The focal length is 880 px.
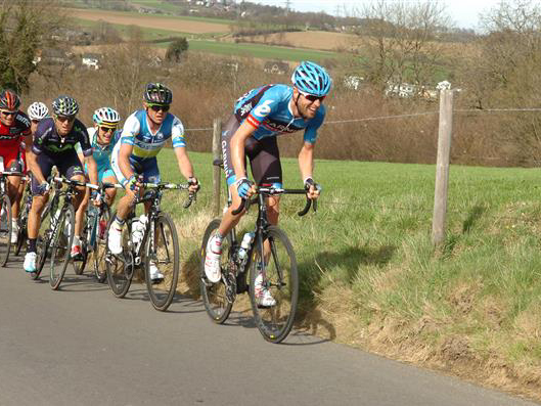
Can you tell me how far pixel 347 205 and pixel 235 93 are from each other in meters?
42.3

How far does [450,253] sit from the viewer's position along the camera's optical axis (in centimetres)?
839

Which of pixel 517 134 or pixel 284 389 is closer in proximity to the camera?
pixel 284 389

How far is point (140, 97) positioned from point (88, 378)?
164 feet

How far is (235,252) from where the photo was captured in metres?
7.94

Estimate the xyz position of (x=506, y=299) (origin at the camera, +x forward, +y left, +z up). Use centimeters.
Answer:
(666, -179, -73)

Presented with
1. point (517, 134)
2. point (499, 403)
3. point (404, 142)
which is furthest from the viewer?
point (404, 142)

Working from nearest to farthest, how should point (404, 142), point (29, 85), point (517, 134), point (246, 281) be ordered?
point (246, 281) → point (517, 134) → point (404, 142) → point (29, 85)

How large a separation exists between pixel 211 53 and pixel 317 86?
65460 mm

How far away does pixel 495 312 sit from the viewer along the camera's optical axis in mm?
6640

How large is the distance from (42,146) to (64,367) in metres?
4.97

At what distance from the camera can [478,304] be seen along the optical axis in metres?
6.81

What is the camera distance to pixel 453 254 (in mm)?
8374

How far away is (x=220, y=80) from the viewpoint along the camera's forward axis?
6099 centimetres

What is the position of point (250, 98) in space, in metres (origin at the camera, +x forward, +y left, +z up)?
(7.70, 0.18, 0.91)

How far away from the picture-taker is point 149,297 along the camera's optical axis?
30.4ft

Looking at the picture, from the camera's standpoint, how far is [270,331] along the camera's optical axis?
290 inches

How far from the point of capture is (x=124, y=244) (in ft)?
32.1

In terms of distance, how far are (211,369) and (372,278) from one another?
1889 millimetres

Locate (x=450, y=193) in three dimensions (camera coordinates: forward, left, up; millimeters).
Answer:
(12745, -2607, 133)

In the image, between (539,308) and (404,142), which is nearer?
(539,308)

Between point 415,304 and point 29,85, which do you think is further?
point 29,85

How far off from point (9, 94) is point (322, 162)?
25.6m
